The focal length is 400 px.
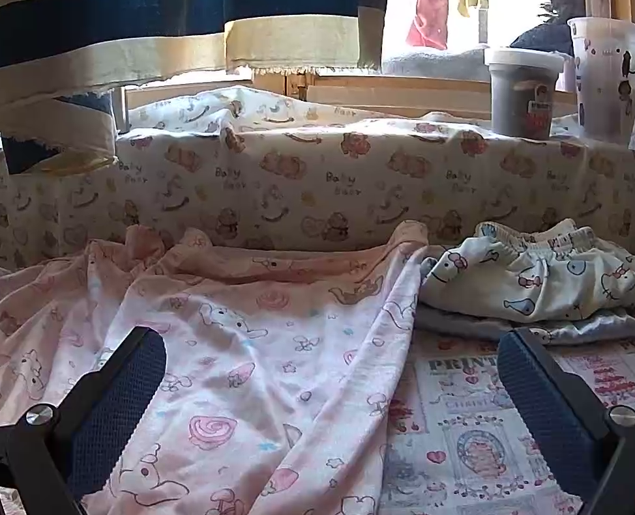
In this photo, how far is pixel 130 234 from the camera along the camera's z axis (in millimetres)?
433

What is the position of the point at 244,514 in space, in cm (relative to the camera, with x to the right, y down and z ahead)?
(-3.6, 12.7, 16.5)

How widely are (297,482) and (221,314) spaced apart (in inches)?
7.16

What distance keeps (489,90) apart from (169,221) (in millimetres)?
457

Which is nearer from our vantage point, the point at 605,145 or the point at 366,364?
the point at 366,364

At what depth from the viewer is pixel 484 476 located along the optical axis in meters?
0.183

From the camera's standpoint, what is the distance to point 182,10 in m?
0.343

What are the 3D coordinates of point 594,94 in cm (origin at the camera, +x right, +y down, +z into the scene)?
(33.2, -18.6, 36.5)

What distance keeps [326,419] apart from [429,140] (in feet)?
1.019

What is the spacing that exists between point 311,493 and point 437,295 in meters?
0.192

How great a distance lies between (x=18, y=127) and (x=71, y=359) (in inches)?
9.49

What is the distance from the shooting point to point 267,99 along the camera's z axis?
0.462 meters

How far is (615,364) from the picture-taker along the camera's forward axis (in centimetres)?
25.3

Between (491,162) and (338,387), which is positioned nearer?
(338,387)

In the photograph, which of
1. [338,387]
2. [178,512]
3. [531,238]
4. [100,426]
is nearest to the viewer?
[100,426]

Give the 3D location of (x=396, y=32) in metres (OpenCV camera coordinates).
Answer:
(0.196, -0.555, 0.870)

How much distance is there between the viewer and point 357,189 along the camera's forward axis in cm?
42.3

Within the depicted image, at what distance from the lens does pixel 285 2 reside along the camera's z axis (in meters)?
0.313

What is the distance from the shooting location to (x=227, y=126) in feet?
1.364

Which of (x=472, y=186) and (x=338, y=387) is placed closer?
(x=338, y=387)

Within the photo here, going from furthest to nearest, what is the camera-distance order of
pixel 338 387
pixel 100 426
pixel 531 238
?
pixel 531 238 > pixel 338 387 > pixel 100 426

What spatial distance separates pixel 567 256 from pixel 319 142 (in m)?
0.278

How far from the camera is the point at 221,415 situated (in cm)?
23.0
